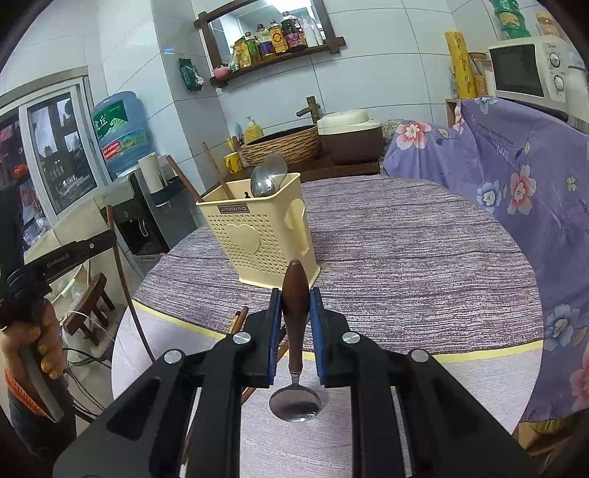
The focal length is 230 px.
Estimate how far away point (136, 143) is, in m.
0.794
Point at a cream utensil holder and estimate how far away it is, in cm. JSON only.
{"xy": [260, 234], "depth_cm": 27.5}
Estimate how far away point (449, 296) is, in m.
0.228
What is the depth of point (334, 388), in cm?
18.9
